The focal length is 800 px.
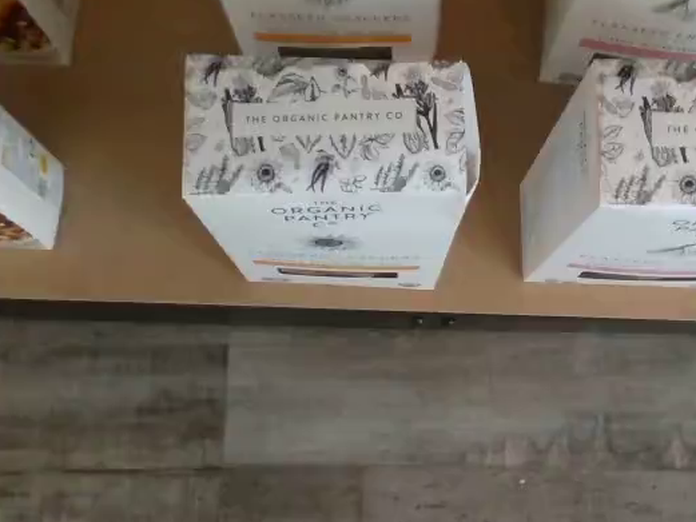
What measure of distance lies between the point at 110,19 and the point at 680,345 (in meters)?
0.46

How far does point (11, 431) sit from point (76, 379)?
56 millimetres

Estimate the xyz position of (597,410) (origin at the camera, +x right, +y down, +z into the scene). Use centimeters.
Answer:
(17.3, 10.4, 55.6)

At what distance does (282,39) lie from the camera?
1.587ft

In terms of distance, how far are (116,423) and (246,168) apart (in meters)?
0.30

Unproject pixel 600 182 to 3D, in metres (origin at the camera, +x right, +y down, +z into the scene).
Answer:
(0.104, -0.032, 0.333)

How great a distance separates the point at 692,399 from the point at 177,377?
36.1cm

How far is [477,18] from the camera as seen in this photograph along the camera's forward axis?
555 millimetres

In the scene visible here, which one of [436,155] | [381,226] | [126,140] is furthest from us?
[126,140]

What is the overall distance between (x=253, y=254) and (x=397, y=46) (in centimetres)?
15.8

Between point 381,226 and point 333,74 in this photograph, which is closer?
point 333,74

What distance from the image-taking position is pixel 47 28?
0.51 meters

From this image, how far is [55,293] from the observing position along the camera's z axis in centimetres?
51.6

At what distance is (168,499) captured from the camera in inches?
21.74

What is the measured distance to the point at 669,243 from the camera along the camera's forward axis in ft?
1.25

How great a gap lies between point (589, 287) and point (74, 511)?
37.5cm

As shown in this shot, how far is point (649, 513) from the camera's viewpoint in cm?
53.8

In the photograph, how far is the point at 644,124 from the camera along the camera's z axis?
33.6 centimetres

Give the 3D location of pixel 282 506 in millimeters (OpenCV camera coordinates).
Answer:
(-45, 168, 548)

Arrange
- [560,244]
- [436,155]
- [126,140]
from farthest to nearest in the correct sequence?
[126,140], [560,244], [436,155]

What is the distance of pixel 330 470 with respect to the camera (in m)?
0.55

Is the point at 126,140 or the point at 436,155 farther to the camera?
the point at 126,140
